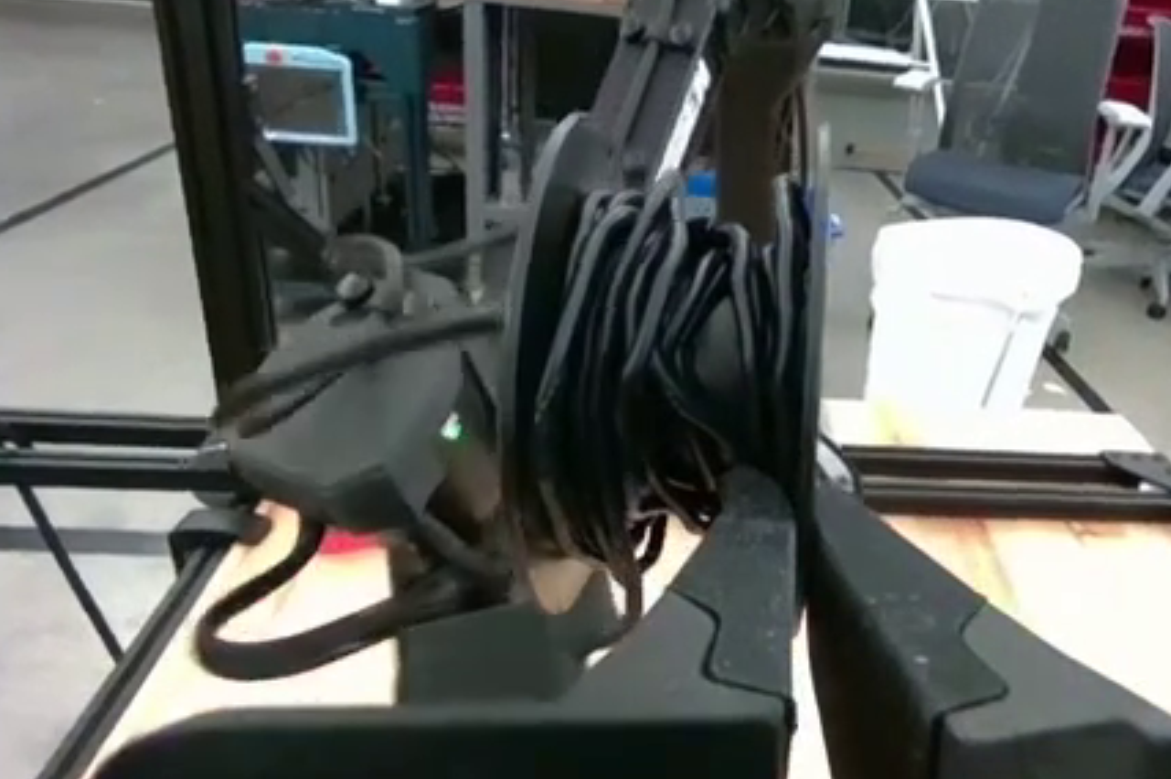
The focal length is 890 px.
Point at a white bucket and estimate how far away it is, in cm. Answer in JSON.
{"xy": [974, 275], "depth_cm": 173.4}
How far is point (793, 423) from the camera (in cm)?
11.3
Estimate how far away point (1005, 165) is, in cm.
285.9
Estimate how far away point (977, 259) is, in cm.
180.8
